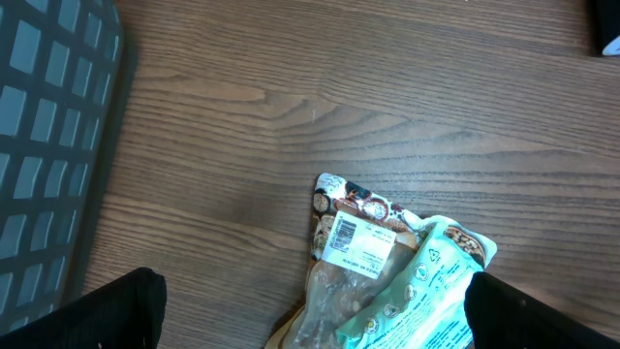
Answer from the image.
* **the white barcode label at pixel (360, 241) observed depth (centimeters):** 24.0
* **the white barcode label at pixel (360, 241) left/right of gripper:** right
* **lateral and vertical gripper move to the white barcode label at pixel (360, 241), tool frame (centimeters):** right 3.8, then down 7.9
